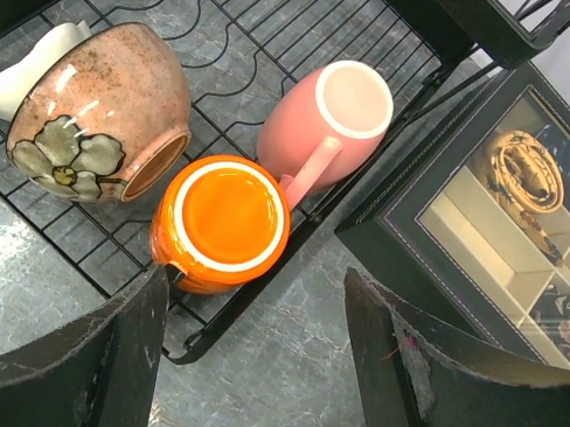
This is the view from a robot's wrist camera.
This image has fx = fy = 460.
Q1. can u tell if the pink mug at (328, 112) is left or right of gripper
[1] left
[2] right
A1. 2

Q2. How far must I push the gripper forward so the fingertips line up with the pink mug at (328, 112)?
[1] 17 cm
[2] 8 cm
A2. 1

